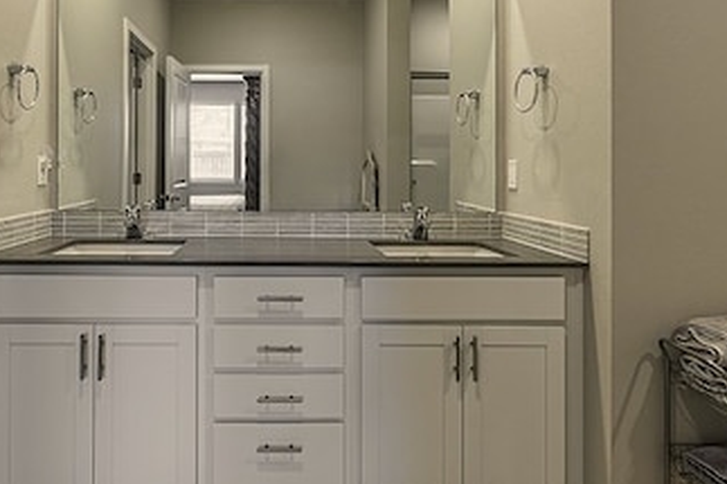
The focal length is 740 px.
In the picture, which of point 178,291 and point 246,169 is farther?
point 246,169

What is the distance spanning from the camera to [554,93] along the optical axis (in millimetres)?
2422

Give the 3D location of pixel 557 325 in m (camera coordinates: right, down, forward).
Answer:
(0.58, 0.24, 2.30)

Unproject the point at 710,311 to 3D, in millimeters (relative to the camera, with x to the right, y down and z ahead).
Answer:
(943, 181, 2111)

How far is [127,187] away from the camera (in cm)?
290

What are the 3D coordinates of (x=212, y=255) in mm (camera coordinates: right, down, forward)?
(-472, 38, 2313)

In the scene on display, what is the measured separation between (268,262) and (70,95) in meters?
1.22

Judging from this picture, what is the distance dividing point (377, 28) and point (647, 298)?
1467 mm

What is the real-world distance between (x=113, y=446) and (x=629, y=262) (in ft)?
5.17

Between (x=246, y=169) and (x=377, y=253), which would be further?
(x=246, y=169)

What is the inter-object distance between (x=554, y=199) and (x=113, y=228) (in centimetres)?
168

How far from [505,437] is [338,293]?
654 mm

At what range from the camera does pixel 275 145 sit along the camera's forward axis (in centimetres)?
298

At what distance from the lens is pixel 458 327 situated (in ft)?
7.49

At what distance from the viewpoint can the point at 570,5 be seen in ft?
7.37

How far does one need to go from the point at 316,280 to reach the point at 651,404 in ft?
3.26

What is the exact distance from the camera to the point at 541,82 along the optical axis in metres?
2.53

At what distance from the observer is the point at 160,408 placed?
2252mm

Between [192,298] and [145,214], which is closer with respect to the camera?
[192,298]

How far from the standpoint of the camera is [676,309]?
2112 millimetres

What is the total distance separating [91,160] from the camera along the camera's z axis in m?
2.87
